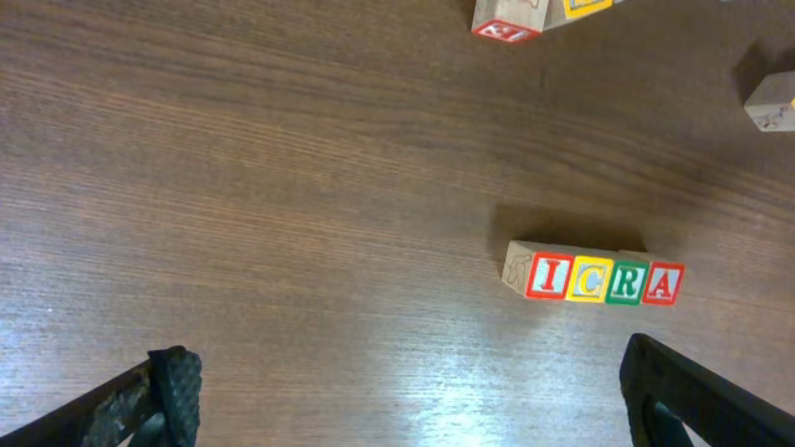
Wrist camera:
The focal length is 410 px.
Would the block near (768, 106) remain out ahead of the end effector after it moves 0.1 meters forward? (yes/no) Yes
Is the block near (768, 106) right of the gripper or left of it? In this image, the block near (768, 106) sits on the gripper's right.
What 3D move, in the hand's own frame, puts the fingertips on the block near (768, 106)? The hand-frame displacement from the fingertips to the block near (768, 106) is 0.264 meters right, 0.023 meters up and 0.222 meters forward.
